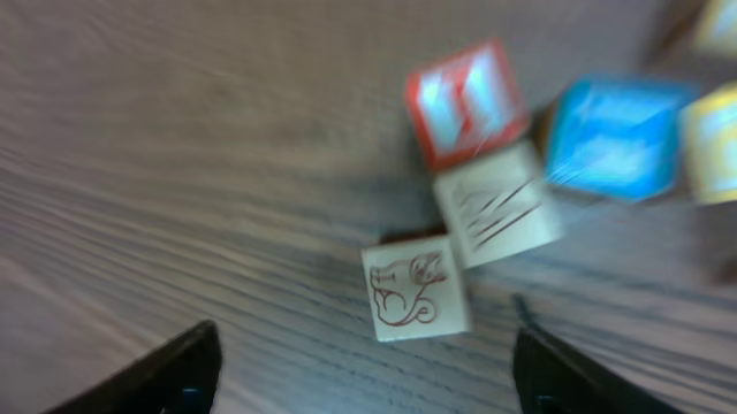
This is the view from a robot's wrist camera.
range to the spot at pixel (191,79): 6.9 inches
the spot at pixel (542,293) observed depth: 5.5 inches
far object the spot at pixel (164,115) vs the spot at pixel (636,198): the spot at pixel (164,115)
extra camera distance the spot at pixel (57,202) compared to the spot at pixel (491,131): 3.0 inches
measured depth of the spot at pixel (536,232): 4.4 inches
